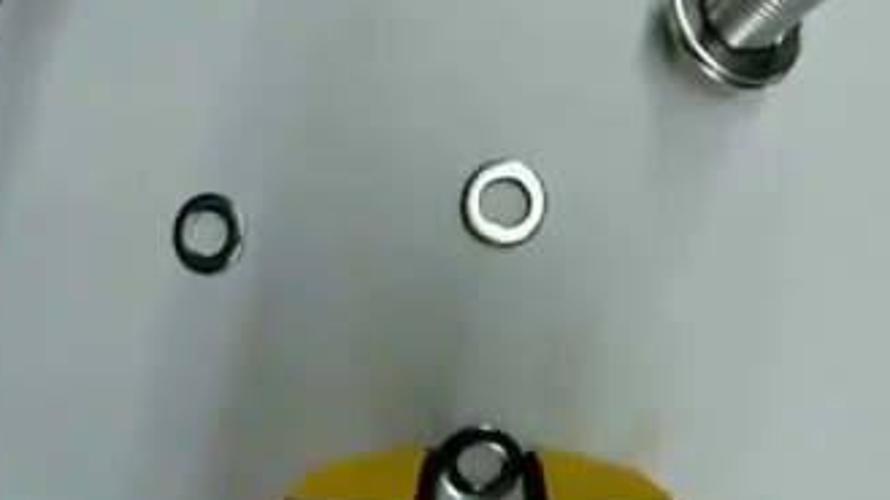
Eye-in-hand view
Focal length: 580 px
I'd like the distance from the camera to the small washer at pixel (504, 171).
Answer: Depth: 5.1 inches.
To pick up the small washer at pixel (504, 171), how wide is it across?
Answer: 0.7 inches
